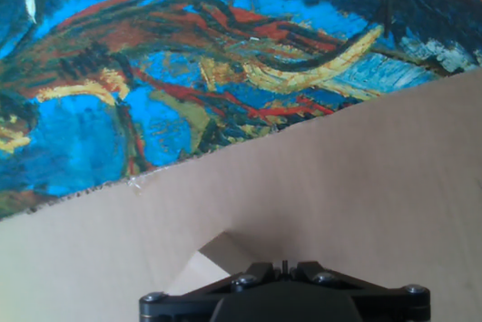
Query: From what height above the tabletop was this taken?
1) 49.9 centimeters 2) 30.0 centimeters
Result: 2
